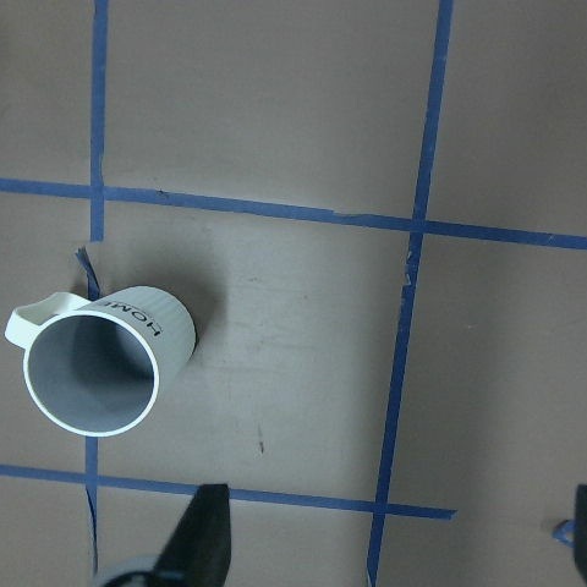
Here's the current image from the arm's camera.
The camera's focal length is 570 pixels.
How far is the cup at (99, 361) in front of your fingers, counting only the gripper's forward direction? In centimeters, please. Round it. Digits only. 26
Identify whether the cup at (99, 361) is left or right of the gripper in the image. left
